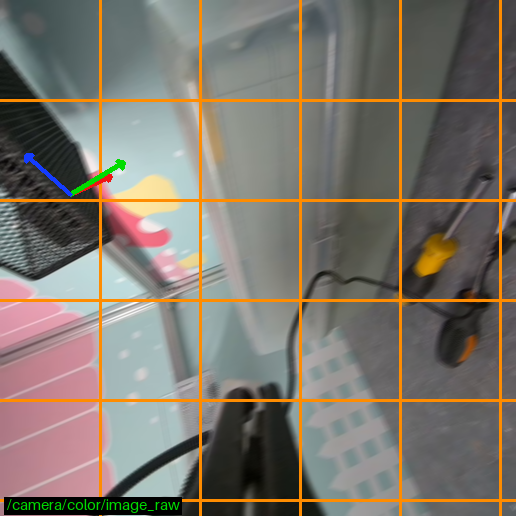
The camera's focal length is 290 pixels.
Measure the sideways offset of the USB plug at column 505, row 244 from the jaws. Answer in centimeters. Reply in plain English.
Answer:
20.7 cm right to line up with the USB plug at column 505, row 244.
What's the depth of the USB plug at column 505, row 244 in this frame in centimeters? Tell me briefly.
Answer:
Maybe 23.6 cm.
